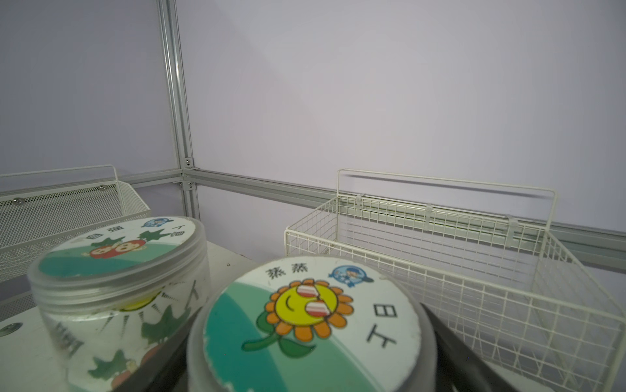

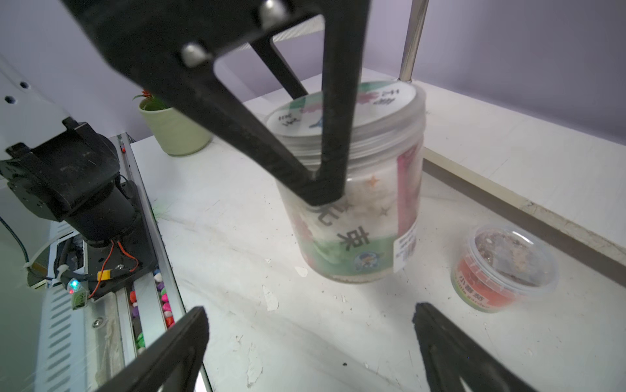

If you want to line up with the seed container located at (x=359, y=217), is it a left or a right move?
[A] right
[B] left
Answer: [A]
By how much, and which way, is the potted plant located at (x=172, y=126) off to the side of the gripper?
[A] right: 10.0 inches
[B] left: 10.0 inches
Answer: [B]
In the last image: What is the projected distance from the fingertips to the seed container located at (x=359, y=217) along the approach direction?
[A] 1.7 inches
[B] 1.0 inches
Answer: [B]
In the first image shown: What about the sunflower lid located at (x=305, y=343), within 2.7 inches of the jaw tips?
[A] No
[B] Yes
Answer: [B]
